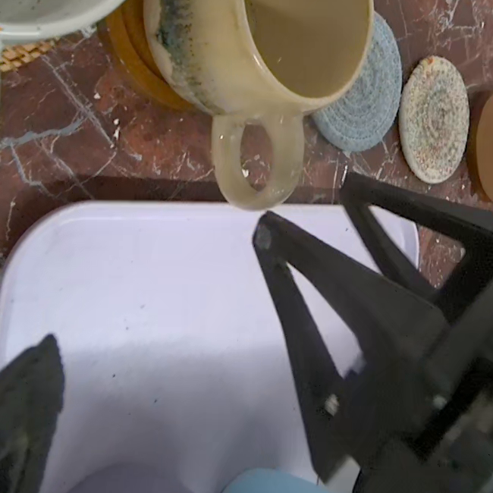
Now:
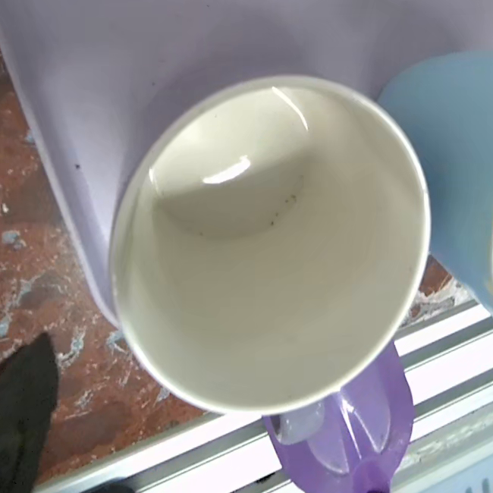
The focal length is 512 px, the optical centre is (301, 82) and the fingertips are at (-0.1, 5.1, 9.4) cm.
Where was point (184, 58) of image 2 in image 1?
[98, 458]
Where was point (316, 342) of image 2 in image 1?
out of view
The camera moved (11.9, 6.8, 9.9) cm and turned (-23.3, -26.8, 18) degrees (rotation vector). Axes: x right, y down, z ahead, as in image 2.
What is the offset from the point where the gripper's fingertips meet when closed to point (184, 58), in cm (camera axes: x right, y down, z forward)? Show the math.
Match in image 1: (98, 458)
Lens distortion: small
With the camera's turn undone = (98, 458) rotated by (23.3, 26.8, -18) degrees = (431, 196)
Disparity in x = 431 - 184 = 247 px
Pixels from centre = 431 - 301 = 130 px
Depth = (focal length * move right - pixels from centre * move ahead) / disparity = (512 * 11.9 - 130 * 9.9) / 247 = (6092.8 - 1287) / 247 = 4805.8 / 247 = 19.5 cm
Right of the camera = (x - centre x) * depth / focal length = (184 - 301) * 19.5 / 512 = -4.5 cm
Down from the camera = (y - centre y) * depth / focal length = (58 - 82) * 19.5 / 512 = -0.9 cm
From the fingertips = (right, down, depth) - fingertips = (-4.5, -0.9, 19.5) - (-0.1, 5.1, 9.4) = (-4.4, -6.0, 10.1) cm
If I closed now, would that point be between the fingertips? no
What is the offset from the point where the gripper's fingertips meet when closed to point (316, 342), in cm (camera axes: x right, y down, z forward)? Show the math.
Match in image 1: out of view, so can't triangulate
Depth by eye: about 15.6 cm
Right of the camera: about 0.5 cm
Down from the camera: about 7.4 cm
From the fingertips = (right, down, depth) - fingertips = (0.5, 7.4, 15.6) - (-0.1, 5.1, 9.4) = (0.6, 2.3, 6.2) cm
If I closed now, would that point be between the fingertips? no
